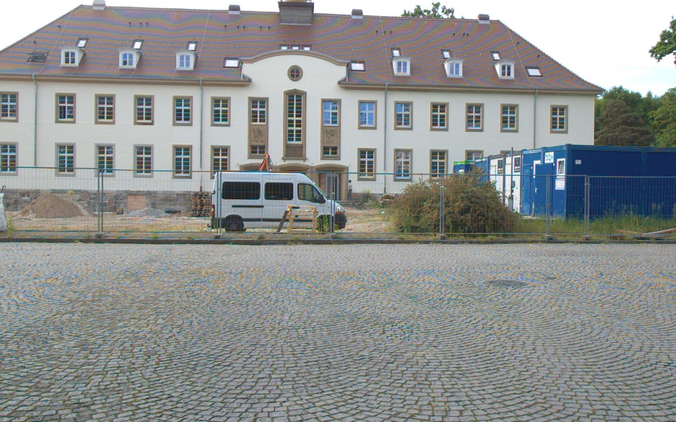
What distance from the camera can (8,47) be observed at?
56117 mm

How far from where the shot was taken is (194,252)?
16.1 metres

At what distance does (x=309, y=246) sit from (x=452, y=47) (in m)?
45.8

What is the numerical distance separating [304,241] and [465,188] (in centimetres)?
604

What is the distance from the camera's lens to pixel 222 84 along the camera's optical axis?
54624 millimetres

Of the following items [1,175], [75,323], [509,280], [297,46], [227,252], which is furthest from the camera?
[297,46]

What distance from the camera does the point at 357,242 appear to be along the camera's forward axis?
20.1m

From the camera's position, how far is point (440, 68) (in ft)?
189

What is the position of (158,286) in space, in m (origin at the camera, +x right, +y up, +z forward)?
(-2.80, -1.12, 10.86)

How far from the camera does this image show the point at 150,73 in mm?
54477

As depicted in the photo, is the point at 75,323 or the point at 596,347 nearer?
the point at 596,347

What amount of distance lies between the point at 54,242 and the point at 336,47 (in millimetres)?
42912

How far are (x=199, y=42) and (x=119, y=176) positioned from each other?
12894 millimetres

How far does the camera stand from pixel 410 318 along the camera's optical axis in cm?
815

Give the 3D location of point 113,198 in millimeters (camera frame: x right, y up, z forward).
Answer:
(-17549, 914, 54601)

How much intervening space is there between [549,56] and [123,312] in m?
57.1

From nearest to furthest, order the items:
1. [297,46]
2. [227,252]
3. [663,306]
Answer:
[663,306] < [227,252] < [297,46]

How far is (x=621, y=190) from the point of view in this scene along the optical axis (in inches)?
991

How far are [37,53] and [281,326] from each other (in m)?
54.3

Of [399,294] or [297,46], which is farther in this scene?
[297,46]

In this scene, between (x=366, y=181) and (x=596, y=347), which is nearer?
(x=596, y=347)

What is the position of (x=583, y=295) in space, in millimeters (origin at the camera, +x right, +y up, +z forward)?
(3682, -1206, 10151)

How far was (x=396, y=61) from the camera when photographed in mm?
56520
